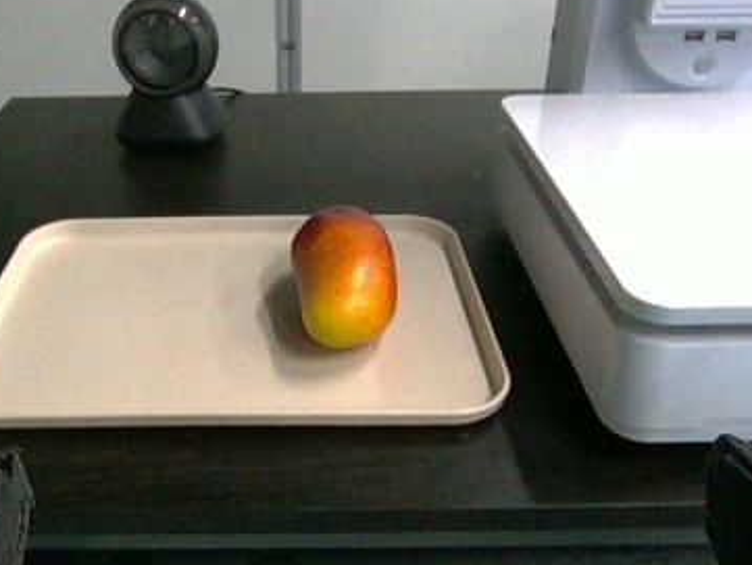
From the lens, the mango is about 461 mm away.
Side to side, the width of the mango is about 56 mm.
